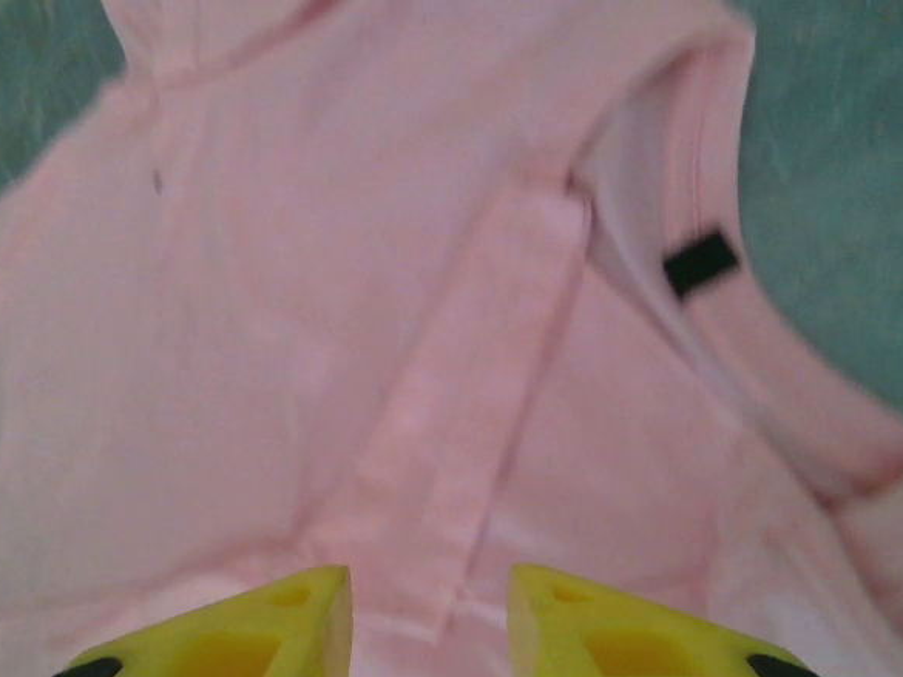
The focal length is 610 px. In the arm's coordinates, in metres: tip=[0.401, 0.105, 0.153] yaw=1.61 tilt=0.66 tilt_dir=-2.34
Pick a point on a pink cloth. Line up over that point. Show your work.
Pink cloth: at (303, 312)
Going straight down, the gripper lands at: (608, 468)
Error right in the picture: about -0.130 m
Error up in the picture: about 0.060 m
Picture right, in the arm's axes = (cos(yaw), sin(yaw)) = (cos(1.61), sin(1.61)) = (-0.039, 0.999)
Picture up, in the arm's axes = (-sin(yaw), cos(yaw)) = (-0.999, -0.039)
Move = error right * picture right + error up * picture up = -0.130 * (-0.039, 0.999) + 0.060 * (-0.999, -0.039) = (-0.055, -0.132) m
Target = tip + move = (0.401, 0.105) + (-0.055, -0.132) = (0.346, -0.027) m
Distance to move = sqrt((-0.055)^2 + (-0.132)^2) = 0.143 m
Lined up before the move (within 0.02 m)? 0.143 >= 0.02, so no
